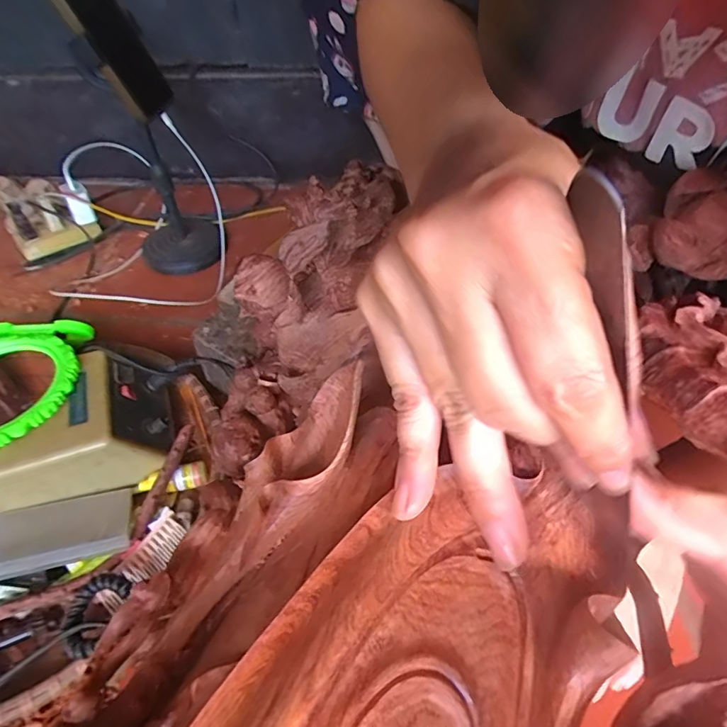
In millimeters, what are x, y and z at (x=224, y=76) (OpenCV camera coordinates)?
(-186, -385, 649)

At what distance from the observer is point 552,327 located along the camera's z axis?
11.2 cm

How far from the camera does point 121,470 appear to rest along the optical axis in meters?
0.40

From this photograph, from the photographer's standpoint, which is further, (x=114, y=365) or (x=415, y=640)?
(x=114, y=365)

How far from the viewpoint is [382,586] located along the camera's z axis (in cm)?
12.9

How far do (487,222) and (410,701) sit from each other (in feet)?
0.37

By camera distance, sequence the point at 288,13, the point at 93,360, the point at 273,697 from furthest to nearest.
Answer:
the point at 288,13 → the point at 93,360 → the point at 273,697

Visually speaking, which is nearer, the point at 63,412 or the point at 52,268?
the point at 63,412

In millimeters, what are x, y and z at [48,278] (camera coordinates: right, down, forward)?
(-403, -108, 619)

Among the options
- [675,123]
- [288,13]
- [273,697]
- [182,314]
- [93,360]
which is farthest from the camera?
[288,13]

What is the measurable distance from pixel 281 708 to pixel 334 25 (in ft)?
1.52

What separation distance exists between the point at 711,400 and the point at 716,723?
69 mm

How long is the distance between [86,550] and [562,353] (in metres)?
0.37

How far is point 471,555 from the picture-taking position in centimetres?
14.0

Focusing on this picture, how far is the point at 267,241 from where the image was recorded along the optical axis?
69.6 cm

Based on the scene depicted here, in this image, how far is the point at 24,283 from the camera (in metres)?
0.61

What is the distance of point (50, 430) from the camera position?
1.240 ft

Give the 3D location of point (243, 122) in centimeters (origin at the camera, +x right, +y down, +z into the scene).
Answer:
(-17.0, -34.1, 68.4)

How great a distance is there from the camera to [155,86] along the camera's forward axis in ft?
2.08

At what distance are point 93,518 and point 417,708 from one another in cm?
36.3

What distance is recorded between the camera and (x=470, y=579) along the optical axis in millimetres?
138

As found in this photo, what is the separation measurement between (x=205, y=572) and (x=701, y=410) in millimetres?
166

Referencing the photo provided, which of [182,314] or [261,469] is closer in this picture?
[261,469]
